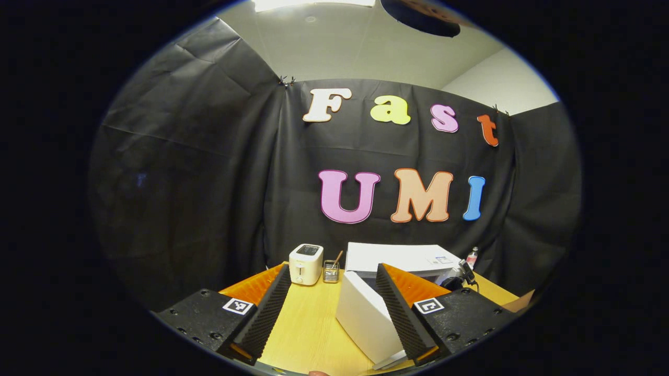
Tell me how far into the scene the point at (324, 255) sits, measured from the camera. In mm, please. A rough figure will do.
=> ~846 millimetres
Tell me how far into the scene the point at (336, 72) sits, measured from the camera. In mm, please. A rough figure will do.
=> ~1757 millimetres
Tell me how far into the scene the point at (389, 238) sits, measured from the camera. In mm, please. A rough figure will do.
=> ~806 millimetres
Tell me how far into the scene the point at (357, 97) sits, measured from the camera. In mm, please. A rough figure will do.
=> ~913 millimetres
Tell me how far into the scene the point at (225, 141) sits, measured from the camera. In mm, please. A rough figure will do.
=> ~576 millimetres
